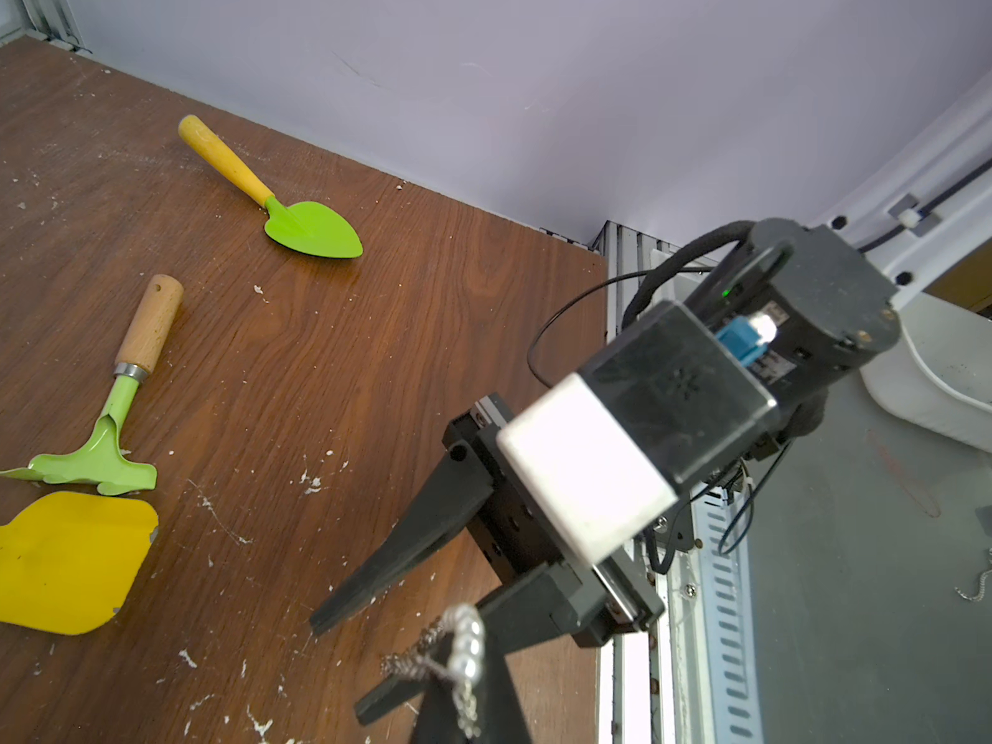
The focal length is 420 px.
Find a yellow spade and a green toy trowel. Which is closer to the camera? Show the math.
Yellow spade: pixel (58, 563), depth ≈ 24.3 cm
Green toy trowel: pixel (304, 226), depth ≈ 42.8 cm
Compare the depths: 24.3 < 42.8
Closer to the camera: yellow spade
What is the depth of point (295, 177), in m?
0.47
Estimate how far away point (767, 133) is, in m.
0.47
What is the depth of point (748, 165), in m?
0.50
